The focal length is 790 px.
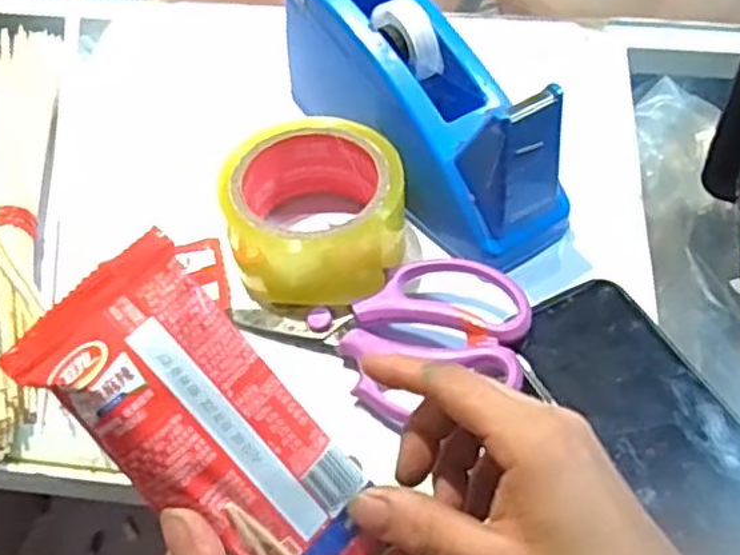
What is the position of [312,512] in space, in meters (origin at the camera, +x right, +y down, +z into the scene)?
(-0.019, 0.080, 0.277)

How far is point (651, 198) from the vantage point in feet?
1.745

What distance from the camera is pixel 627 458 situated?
367 mm

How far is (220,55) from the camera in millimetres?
581

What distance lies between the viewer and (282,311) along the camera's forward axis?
433 millimetres

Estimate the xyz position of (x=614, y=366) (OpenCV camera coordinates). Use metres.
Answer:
(0.122, 0.044, 0.395)

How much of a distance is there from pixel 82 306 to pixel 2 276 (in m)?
0.204

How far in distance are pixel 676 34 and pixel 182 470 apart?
500mm

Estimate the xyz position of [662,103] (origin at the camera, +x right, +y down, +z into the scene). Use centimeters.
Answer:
(20.7, -12.3, 54.9)

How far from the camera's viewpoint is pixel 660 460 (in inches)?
14.29

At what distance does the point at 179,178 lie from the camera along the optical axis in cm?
52.7

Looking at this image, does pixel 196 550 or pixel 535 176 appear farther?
pixel 535 176

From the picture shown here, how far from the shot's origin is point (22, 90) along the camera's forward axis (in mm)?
540

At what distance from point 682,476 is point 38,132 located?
0.429 metres

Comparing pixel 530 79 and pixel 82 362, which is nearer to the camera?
pixel 82 362

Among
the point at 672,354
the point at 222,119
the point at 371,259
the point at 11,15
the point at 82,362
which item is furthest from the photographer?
the point at 11,15

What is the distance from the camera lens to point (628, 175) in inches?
19.82

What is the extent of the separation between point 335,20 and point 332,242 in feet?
0.460

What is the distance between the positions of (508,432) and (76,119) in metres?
0.388

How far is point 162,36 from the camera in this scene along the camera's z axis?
621 millimetres

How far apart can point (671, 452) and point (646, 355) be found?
0.170ft

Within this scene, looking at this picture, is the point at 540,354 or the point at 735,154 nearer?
the point at 540,354

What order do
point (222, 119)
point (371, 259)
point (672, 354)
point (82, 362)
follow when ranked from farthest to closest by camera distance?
1. point (222, 119)
2. point (371, 259)
3. point (672, 354)
4. point (82, 362)
